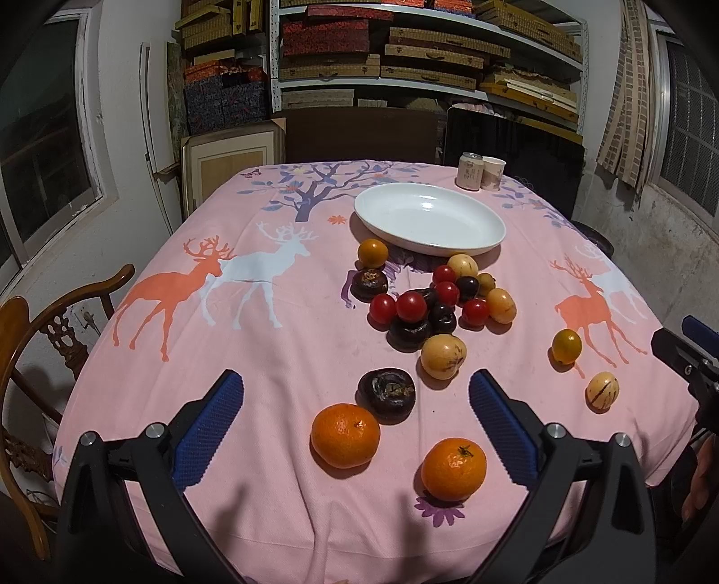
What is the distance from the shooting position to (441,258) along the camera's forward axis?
1.246ft

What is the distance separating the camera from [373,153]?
137.6 centimetres

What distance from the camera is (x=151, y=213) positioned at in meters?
1.18

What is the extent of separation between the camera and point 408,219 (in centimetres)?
46.7

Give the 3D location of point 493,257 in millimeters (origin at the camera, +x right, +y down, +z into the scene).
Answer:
(218, -61, 396)

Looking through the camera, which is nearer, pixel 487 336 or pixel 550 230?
pixel 487 336

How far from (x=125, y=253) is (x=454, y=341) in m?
1.50

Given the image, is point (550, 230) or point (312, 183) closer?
point (550, 230)

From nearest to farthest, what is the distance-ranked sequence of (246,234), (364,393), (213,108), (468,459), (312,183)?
(468,459) → (364,393) → (246,234) → (312,183) → (213,108)

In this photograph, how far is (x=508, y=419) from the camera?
7.1 centimetres

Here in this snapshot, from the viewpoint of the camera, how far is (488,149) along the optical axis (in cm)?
123.5

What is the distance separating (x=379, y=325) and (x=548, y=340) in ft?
0.67

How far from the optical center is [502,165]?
0.59 meters

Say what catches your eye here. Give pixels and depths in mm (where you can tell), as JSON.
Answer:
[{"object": "wooden chair", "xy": [66, 346]}, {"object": "drink can", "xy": [470, 171], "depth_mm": 599}, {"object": "paper cup", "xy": [493, 173], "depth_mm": 607}, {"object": "dark persimmon", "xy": [387, 393], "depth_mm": 207}, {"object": "white oval plate", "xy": [429, 218], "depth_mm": 472}]

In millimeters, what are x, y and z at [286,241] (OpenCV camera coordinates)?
(-107, -85, 413)

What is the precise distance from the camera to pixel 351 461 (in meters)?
0.16

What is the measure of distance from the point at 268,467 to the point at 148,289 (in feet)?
0.94

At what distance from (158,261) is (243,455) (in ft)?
1.14
